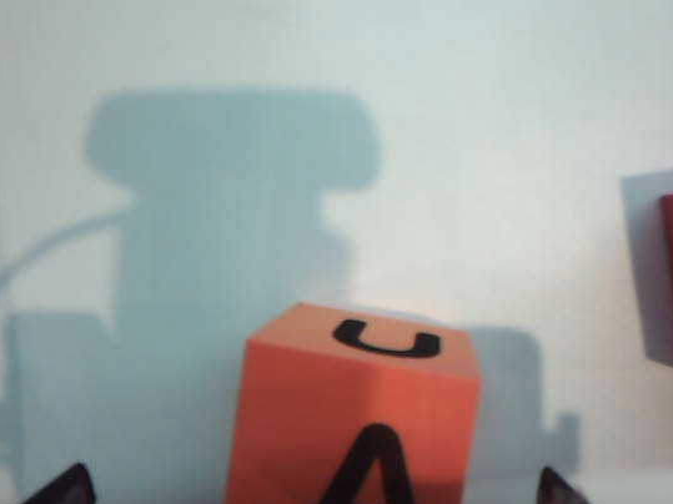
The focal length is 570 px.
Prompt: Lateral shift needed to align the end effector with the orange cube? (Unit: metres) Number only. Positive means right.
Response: 0.006

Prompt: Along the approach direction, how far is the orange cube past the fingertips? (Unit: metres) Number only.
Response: 0.025

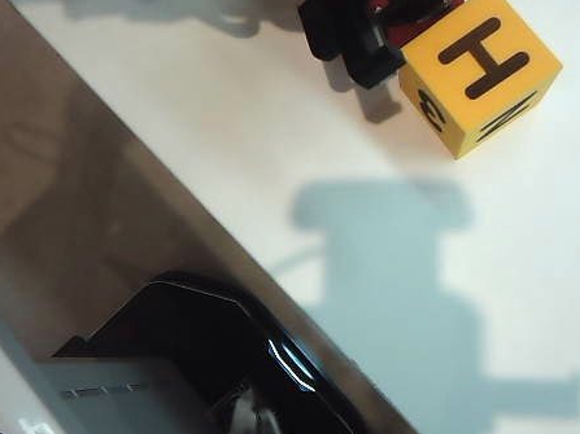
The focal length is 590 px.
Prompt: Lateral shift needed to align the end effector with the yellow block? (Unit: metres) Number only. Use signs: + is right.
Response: 0.078

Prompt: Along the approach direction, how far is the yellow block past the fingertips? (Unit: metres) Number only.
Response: 0.190

